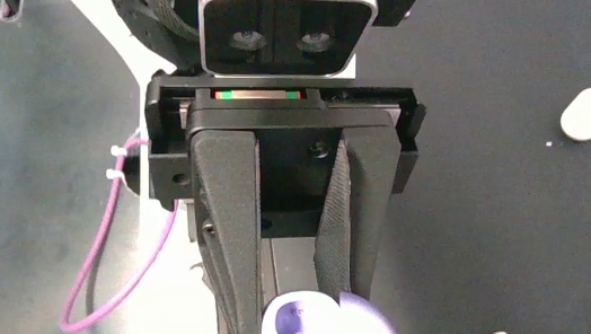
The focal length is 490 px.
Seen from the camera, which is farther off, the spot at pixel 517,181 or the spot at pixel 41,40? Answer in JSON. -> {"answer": "spot at pixel 41,40"}
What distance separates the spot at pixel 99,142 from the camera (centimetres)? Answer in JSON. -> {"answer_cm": 53.7}
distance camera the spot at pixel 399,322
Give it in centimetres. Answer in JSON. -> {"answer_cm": 44.1}
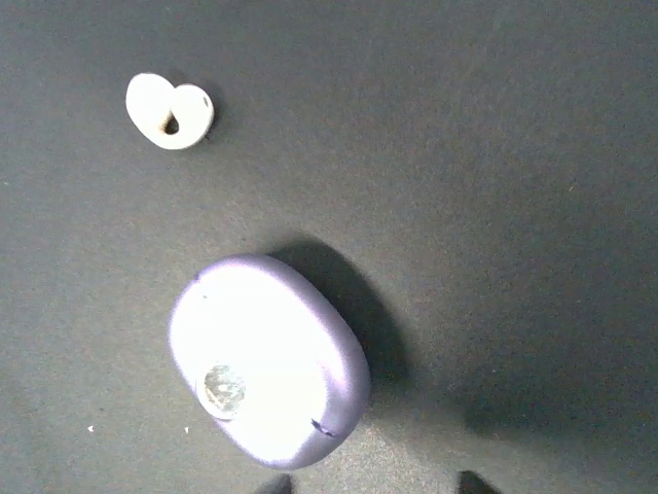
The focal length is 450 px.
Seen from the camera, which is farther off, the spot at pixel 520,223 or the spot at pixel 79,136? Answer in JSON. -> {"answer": "spot at pixel 79,136"}
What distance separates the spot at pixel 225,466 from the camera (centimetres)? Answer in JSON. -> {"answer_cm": 15.2}
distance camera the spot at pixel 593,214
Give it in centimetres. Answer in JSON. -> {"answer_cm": 11.5}
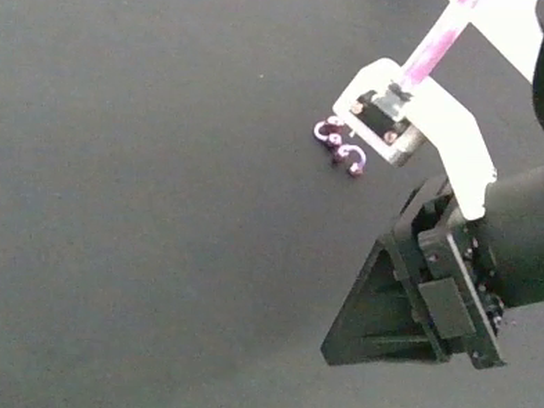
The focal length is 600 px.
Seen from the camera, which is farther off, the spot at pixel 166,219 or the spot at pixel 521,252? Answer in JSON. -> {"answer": "spot at pixel 166,219"}
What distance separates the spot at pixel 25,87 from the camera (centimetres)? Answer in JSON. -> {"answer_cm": 44.7}
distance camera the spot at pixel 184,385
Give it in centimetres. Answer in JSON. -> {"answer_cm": 33.9}
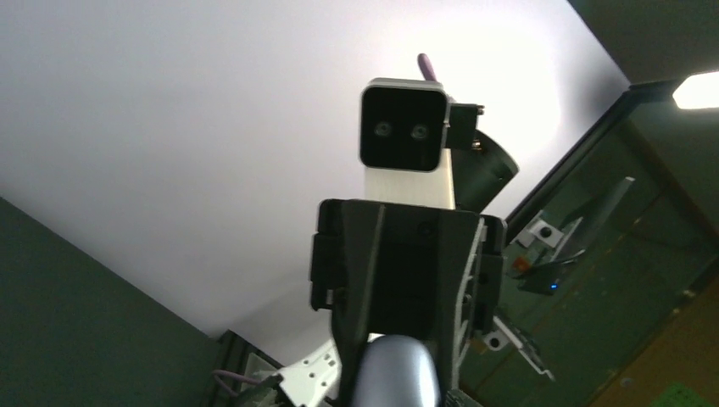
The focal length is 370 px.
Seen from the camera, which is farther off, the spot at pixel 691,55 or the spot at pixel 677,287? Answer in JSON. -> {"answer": "spot at pixel 677,287"}
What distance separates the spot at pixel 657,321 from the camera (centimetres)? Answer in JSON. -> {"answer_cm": 326.2}
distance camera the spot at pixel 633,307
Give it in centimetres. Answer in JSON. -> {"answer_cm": 318.3}
